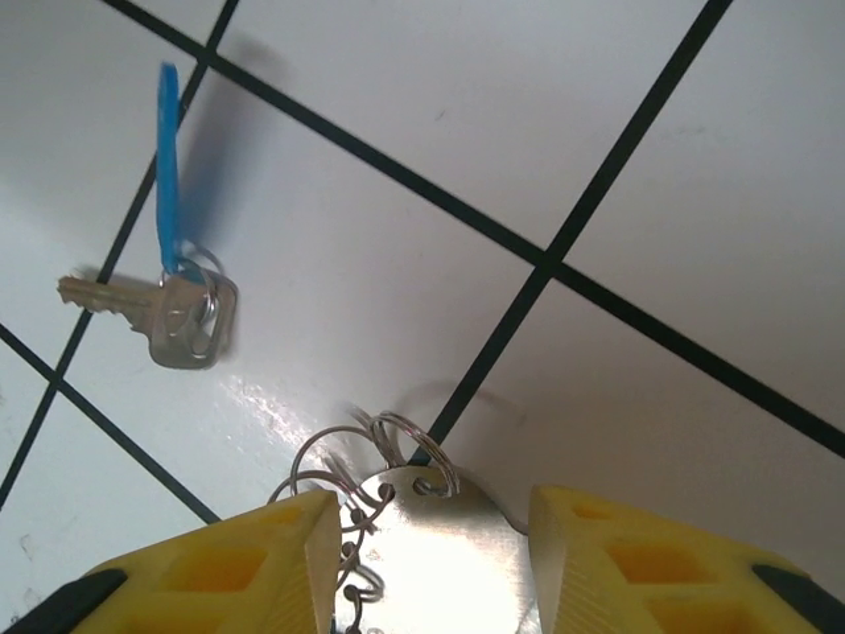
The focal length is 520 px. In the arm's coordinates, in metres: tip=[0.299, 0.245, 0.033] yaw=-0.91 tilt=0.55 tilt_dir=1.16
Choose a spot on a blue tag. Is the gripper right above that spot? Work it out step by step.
Blue tag: at (168, 79)
Where the gripper would land: (462, 479)
Error right in the picture ~ -0.069 m
Error up in the picture ~ 0.095 m
Picture right, in the arm's axes = (cos(yaw), sin(yaw)) = (cos(-0.91), sin(-0.91)) = (0.614, -0.790)
Picture up, in the arm's axes = (-sin(yaw), cos(yaw)) = (0.790, 0.614)
Move = error right * picture right + error up * picture up = -0.069 * (0.614, -0.790) + 0.095 * (0.790, 0.614) = (0.033, 0.113) m
Target = tip + move = (0.299, 0.245) + (0.033, 0.113) = (0.332, 0.358) m
Distance to move = sqrt(0.033**2 + 0.113**2) = 0.118 m
Lined up (within 0.02 m)? 0.118 >= 0.02, so no
